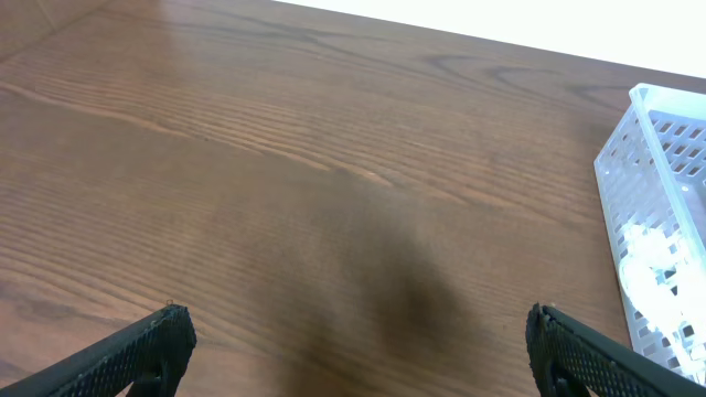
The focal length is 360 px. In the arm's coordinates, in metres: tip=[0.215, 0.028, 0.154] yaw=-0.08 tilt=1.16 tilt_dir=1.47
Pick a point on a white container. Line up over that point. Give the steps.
White container: pixel (651, 161)
Spot straight below the gripper: below the picture
Offset right in the picture ≈ 0.239 m
Offset up in the picture ≈ 0.170 m
Picture right, in the arm's axes = (cos(yaw), sin(yaw)) = (cos(-0.08), sin(-0.08)) = (0.997, -0.080)
Picture up, in the arm's axes = (-sin(yaw), cos(yaw)) = (0.080, 0.997)
Move = offset right * picture right + offset up * picture up = 0.239 * (0.997, -0.080) + 0.170 * (0.080, 0.997) = (0.252, 0.150) m
Target = tip + move = (0.215, 0.028) + (0.252, 0.150) = (0.467, 0.178) m
Length of the move = sqrt(0.252^2 + 0.150^2) = 0.293 m
Already lined up (within 0.02 m)? 0.293 >= 0.02, so no
